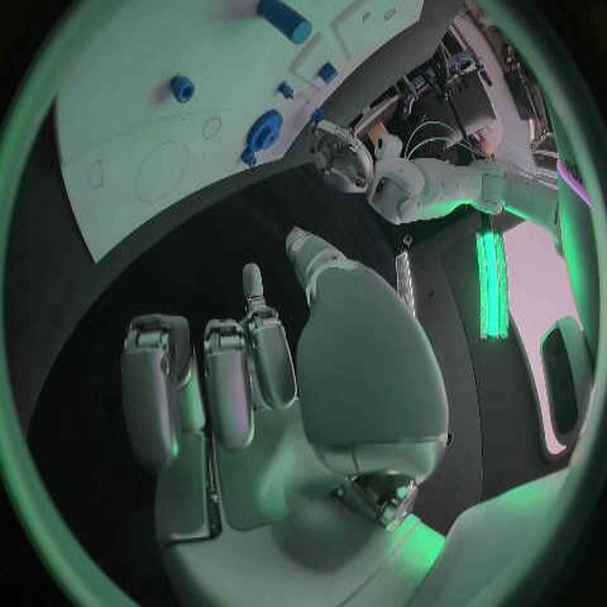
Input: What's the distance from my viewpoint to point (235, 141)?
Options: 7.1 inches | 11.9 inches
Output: 7.1 inches
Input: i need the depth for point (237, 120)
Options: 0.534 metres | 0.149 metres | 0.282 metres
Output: 0.149 metres
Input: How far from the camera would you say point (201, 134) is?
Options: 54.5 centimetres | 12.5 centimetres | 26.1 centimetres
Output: 12.5 centimetres
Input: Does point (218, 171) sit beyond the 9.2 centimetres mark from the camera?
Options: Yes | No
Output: Yes
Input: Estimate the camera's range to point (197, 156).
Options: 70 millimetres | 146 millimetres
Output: 146 millimetres
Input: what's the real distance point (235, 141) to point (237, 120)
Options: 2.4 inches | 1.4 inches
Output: 1.4 inches
